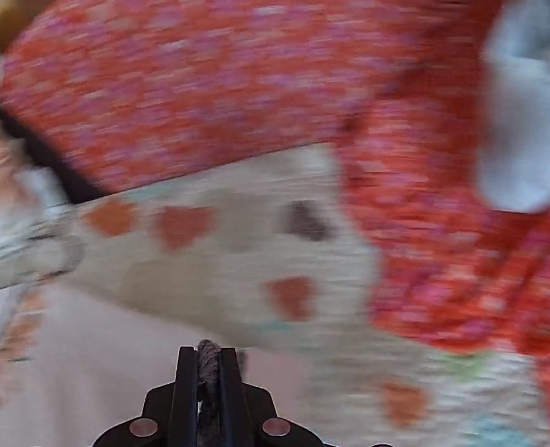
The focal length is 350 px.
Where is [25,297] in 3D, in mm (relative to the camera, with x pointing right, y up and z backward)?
(-320, -91, -366)

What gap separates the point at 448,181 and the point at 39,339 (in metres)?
0.552

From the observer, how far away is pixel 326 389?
0.318m

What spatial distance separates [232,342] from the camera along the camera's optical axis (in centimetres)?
35.4

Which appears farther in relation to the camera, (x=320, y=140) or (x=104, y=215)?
(x=320, y=140)

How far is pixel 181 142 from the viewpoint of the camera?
54.5 centimetres

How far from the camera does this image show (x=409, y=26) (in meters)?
0.475

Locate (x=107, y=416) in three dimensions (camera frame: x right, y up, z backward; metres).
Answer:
(-0.153, -0.183, -0.271)

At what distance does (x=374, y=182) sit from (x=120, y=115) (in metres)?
0.384

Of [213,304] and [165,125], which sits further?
[165,125]

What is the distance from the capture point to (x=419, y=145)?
476 mm

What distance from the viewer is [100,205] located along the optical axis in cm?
51.5

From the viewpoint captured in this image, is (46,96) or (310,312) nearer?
(310,312)

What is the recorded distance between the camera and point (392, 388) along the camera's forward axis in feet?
1.026

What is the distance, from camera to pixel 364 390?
314 mm

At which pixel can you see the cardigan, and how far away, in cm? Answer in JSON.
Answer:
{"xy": [70, 414], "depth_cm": 26.4}

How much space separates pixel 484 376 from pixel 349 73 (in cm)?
45.6

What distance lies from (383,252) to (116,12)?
47.0 cm
